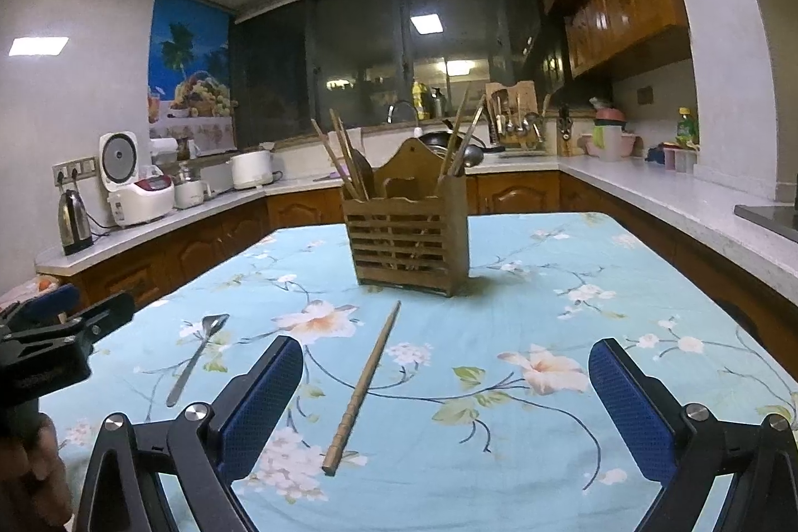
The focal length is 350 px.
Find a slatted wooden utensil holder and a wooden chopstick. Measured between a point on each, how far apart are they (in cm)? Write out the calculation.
Slatted wooden utensil holder: pixel (407, 235), depth: about 40.1 cm
Wooden chopstick: pixel (345, 177), depth: about 42.7 cm
Offset in the image plane: about 11.3 cm
Depth offset = 42.7 - 40.1 = 2.6 cm
Total distance = sqrt(offset in the image plane^2 + depth offset^2) = sqrt(11.3^2 + 2.6^2) = 11.6 cm
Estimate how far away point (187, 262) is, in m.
1.043
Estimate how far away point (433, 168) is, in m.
0.432
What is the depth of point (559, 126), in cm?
169.1
